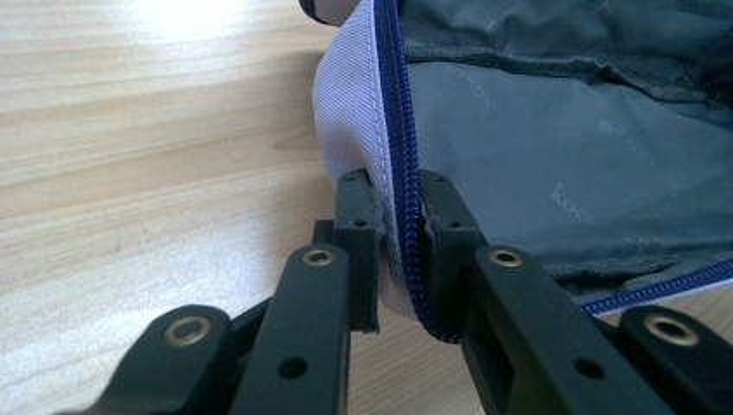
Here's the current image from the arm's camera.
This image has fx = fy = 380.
Quick one: depth of the spot at (166, 178)?
A. 0.170 m
B. 0.332 m
Answer: A
From the camera, how far is the spot at (191, 234)?
A. 0.163 m
B. 0.062 m
C. 0.101 m
D. 0.038 m
Answer: A
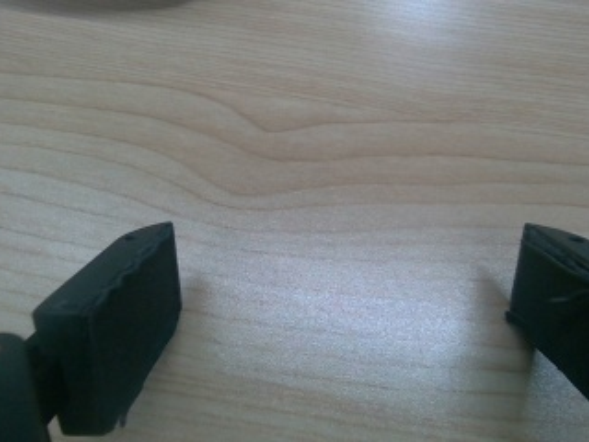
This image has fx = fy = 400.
Quick one: depth of the spot at (339, 262)?
A. 0.186 m
B. 0.105 m
Answer: B
From the camera, how far is the spot at (127, 102)?
A. 0.135 m
B. 0.263 m
Answer: A
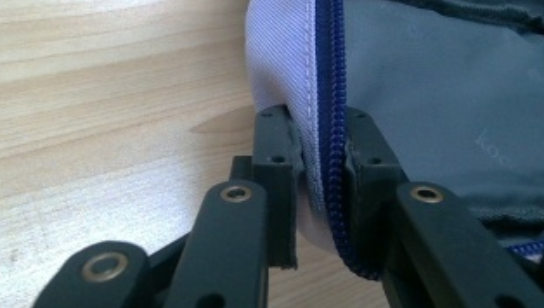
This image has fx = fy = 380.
Quick one: depth of the spot at (411, 206)?
A. 0.318 m
B. 0.149 m
C. 0.070 m
D. 0.678 m
Answer: C
From the camera, how far is the spot at (104, 61)?
A. 0.095 m
B. 0.183 m
C. 0.049 m
D. 0.026 m
Answer: B
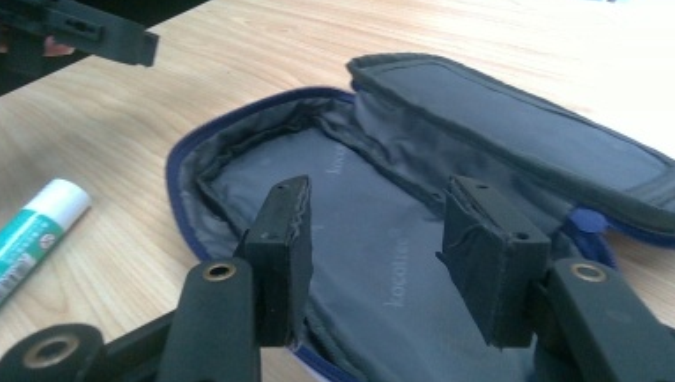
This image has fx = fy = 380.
Quick one: depth of the spot at (60, 60)?
A. 0.218 m
B. 0.422 m
Answer: B
From the camera, how far is the spot at (228, 249)?
A. 0.346 m
B. 0.199 m
Answer: B
